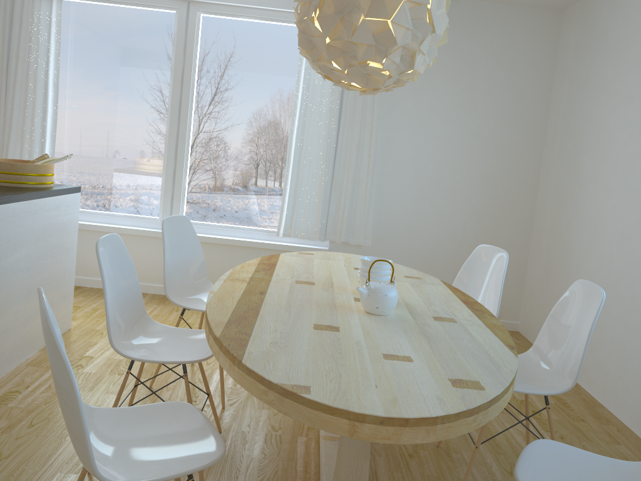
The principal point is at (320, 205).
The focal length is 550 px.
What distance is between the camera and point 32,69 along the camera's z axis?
14.6ft

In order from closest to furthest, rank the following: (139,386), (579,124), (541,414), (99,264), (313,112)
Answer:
(99,264) → (139,386) → (541,414) → (579,124) → (313,112)

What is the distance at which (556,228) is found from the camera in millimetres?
4245

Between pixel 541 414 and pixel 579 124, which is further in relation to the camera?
pixel 579 124

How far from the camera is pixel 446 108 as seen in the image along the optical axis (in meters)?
4.60

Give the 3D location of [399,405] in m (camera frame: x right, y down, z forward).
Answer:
(0.19, 0.49, 1.36)

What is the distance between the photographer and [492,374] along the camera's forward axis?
164cm

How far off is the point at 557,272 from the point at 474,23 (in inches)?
82.3

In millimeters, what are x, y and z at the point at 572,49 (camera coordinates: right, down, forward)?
(1953, -1211, 4295)

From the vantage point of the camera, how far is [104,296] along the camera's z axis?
6.91ft

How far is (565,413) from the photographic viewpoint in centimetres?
318

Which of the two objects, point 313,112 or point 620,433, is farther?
point 313,112

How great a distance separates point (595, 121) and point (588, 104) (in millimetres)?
190

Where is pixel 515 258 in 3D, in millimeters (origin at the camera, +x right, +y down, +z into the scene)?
(1660, 449, 4716)

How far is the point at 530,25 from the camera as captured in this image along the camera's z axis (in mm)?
4544

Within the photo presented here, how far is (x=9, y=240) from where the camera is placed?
281 cm

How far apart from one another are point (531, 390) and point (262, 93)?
325 cm

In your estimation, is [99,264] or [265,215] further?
[265,215]

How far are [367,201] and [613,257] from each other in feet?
6.12

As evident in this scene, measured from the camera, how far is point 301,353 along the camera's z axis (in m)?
1.64

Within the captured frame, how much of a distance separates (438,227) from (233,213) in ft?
5.75

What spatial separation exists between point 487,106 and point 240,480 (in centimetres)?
351

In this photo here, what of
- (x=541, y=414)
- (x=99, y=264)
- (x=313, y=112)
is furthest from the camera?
(x=313, y=112)
